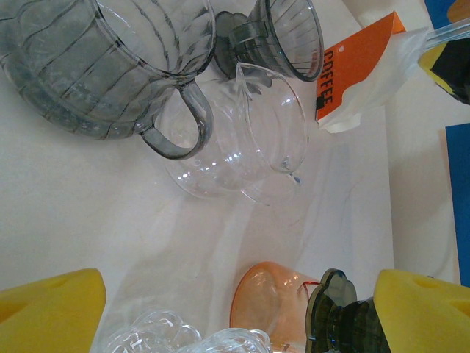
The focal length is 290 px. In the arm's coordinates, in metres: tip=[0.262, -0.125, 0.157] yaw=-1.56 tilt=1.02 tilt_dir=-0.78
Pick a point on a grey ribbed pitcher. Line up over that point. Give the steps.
Grey ribbed pitcher: pixel (98, 65)
Going straight down, the gripper lands at: (74, 259)
Offset right in the image ≈ -0.024 m (measured parallel to the ground, though from here the point appears right of the landing spot)
Offset up in the image ≈ 0.096 m
Image right, in the arm's axes = (cos(yaw), sin(yaw)) = (cos(-1.56), sin(-1.56)) = (0.011, -1.000)
Image up, in the arm's axes = (-sin(yaw), cos(yaw)) = (1.000, 0.011)
Move = offset right × image right + offset up × image up = -0.024 × (0.011, -1.000) + 0.096 × (1.000, 0.011) = (0.096, 0.025) m
Goal = tip + move = (0.262, -0.125) + (0.096, 0.025) = (0.358, -0.100) m
Distance to move = √(0.096² + 0.025²) = 0.099 m
Lined up before the move (within 0.02 m)? 0.099 ≥ 0.02, so no
